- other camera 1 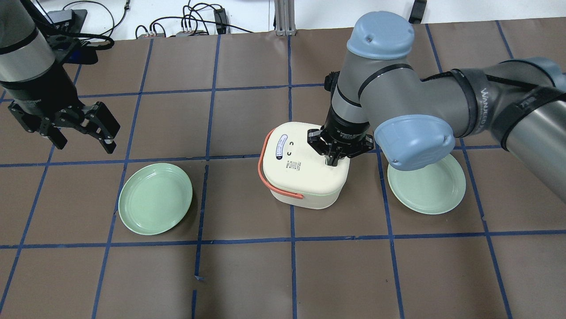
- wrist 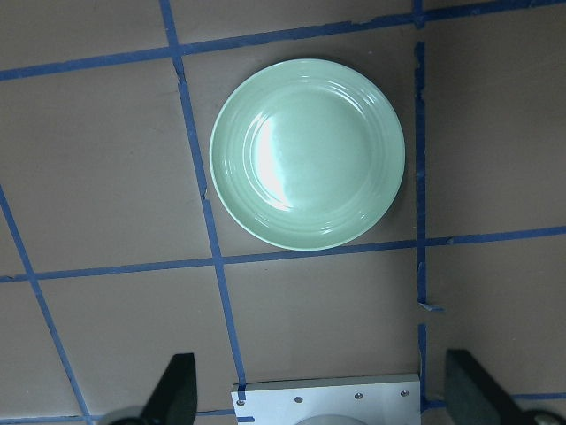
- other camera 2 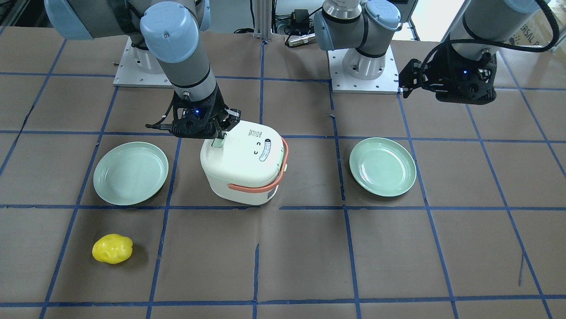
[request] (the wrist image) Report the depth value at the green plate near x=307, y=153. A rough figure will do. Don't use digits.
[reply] Forty-four centimetres
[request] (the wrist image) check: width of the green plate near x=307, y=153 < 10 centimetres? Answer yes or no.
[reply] No
